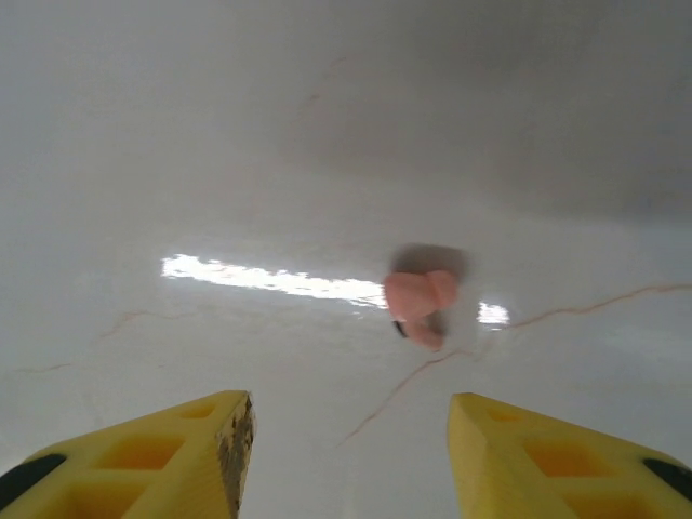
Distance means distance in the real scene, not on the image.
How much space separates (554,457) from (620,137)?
0.264 feet

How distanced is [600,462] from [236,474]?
0.211 ft

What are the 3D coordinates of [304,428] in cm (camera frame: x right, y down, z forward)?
(-1.6, 7.3, 18.0)

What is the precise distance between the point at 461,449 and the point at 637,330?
81 millimetres

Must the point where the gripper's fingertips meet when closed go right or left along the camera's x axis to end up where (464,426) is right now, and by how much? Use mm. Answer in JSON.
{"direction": "right", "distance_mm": 22}

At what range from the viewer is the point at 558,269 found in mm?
125

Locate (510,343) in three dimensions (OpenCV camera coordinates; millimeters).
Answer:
(56, 28, 140)

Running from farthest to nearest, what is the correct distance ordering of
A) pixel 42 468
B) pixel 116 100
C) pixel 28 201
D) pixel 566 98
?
1. pixel 28 201
2. pixel 116 100
3. pixel 566 98
4. pixel 42 468

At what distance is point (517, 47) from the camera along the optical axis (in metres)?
0.102

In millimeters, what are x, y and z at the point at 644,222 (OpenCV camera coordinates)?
(82, -10, 114)

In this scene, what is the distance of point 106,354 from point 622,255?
0.652 feet

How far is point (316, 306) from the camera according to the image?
5.87 inches

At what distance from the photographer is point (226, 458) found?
0.078 metres

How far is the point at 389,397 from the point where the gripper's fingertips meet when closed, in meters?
0.072

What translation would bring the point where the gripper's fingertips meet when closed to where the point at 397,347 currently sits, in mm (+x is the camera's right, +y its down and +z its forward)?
(18, -2, 56)

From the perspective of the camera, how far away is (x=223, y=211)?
0.458 feet

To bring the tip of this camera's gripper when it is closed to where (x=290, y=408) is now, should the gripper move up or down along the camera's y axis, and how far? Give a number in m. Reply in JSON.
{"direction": "down", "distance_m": 0.028}

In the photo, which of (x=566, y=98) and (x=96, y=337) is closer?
(x=566, y=98)

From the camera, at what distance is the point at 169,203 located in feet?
0.467

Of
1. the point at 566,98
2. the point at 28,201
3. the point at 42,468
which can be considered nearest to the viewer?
the point at 42,468

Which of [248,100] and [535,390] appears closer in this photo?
[248,100]

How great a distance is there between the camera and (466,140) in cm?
11.4

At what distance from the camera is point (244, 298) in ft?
0.506

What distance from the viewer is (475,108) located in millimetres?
110

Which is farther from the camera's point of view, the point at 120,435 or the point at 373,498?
the point at 373,498

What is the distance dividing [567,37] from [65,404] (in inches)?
9.96

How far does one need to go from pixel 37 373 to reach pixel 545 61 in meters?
0.242
